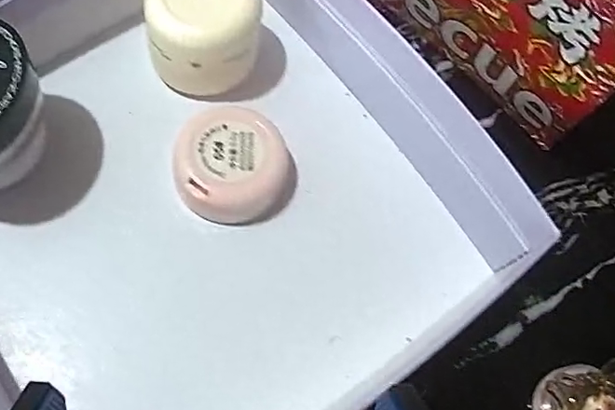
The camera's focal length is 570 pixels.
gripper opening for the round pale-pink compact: 5 centimeters
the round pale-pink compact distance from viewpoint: 24 centimeters
